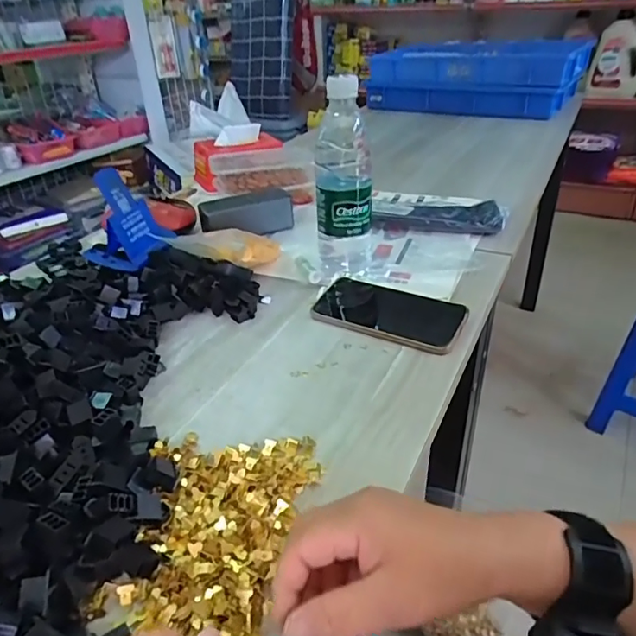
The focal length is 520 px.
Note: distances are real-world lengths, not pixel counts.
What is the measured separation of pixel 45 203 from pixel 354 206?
2030 mm

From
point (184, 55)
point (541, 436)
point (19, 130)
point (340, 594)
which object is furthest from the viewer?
point (184, 55)

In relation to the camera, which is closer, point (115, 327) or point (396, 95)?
point (115, 327)

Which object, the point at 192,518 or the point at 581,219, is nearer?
the point at 192,518

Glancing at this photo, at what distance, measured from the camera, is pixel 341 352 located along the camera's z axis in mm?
523

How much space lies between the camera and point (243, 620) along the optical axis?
0.298 metres

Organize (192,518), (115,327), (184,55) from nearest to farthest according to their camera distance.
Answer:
(192,518)
(115,327)
(184,55)

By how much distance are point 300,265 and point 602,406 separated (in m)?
1.067

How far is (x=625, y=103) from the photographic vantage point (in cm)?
208.4

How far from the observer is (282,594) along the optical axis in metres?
0.281

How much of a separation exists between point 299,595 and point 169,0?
2.518m

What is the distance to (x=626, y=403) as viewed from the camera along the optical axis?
129.0 centimetres

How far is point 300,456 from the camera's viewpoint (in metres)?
0.407

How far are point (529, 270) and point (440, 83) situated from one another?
0.719 meters

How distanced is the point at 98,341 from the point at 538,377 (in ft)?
4.593

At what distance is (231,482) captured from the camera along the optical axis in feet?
1.227

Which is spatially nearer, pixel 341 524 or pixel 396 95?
pixel 341 524

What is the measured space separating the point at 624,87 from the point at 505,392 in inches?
52.66

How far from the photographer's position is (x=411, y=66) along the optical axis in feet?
4.650

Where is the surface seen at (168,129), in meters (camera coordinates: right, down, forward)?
(-0.636, -0.801, 2.218)

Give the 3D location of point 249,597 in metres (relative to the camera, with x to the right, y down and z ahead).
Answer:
(-0.040, 0.164, 0.307)

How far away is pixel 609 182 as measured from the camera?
7.722ft

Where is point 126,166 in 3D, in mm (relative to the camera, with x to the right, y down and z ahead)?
(-803, -636, 2192)
